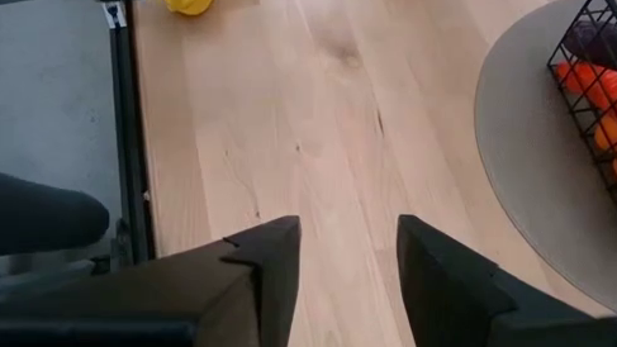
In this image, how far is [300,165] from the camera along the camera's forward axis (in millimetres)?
399

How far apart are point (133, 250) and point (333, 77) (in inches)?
10.23

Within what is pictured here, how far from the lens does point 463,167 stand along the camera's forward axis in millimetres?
401

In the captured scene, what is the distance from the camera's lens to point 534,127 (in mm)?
419

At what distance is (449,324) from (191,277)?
4.5 centimetres

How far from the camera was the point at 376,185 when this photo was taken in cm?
39.2

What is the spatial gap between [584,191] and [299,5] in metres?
0.35

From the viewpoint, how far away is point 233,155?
40.2 centimetres

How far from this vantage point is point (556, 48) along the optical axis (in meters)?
0.44

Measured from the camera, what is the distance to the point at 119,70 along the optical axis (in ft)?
1.42

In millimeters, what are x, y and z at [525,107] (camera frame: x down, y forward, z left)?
(-69, 428, -224)

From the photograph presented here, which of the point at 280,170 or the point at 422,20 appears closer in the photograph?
the point at 280,170

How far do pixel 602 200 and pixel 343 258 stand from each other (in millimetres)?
254

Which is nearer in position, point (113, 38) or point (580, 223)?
point (580, 223)

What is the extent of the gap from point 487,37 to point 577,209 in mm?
207

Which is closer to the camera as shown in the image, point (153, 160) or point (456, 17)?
point (153, 160)

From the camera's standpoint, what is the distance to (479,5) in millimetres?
478

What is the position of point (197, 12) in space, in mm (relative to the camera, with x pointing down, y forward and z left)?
(-178, 451, 123)

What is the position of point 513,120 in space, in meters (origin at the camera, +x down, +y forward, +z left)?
(-0.054, 0.421, -0.209)

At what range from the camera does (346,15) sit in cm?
46.8

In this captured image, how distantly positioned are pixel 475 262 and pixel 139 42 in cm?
46.4
